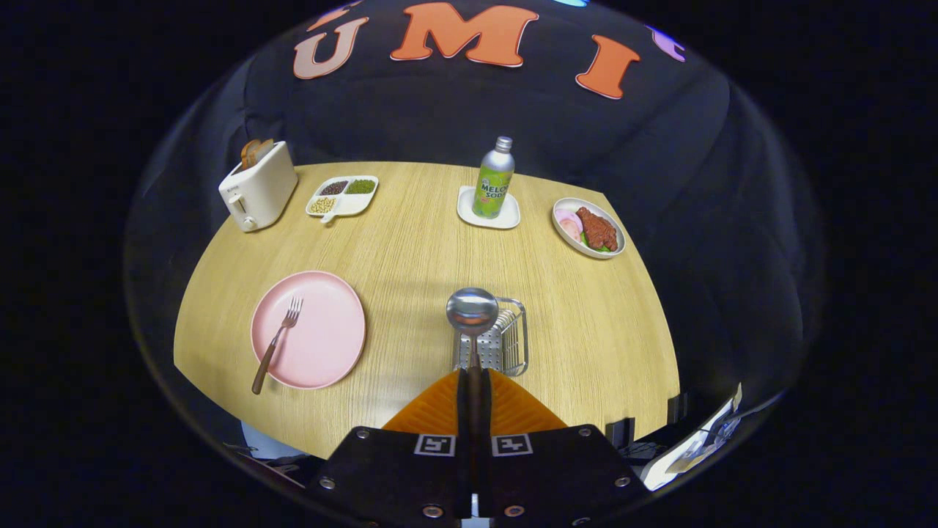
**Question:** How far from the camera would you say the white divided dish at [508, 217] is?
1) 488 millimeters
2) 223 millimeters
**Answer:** 1

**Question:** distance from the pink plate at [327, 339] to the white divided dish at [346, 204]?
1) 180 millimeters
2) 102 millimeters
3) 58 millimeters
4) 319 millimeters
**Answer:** 4

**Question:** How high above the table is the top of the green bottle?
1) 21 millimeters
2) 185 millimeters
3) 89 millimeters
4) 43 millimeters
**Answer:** 2

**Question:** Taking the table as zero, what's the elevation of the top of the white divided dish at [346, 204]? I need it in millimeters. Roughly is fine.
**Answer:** 25 millimeters.

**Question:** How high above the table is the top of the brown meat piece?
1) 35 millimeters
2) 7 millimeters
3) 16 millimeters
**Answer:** 1

